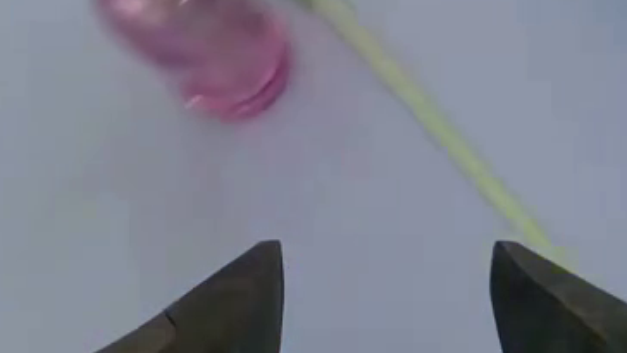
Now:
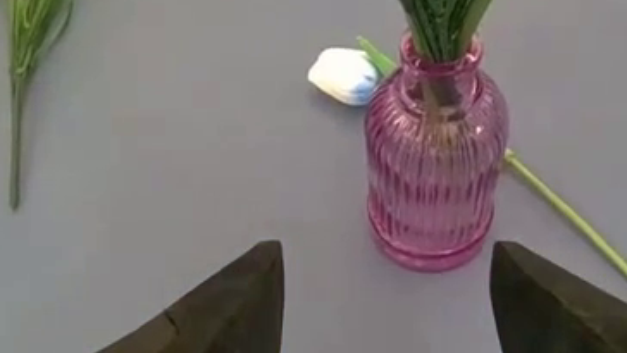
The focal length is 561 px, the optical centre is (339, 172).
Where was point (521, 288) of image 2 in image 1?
on the gripper
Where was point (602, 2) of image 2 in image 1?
out of view
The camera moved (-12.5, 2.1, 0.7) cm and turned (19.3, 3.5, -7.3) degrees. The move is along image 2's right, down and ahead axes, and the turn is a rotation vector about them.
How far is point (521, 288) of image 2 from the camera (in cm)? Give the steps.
Match in image 1: it moves with the camera, so can't triangulate
Depth ≈ 9.2 cm
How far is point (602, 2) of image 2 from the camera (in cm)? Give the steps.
Match in image 1: out of view, so can't triangulate
Depth ≈ 38.2 cm
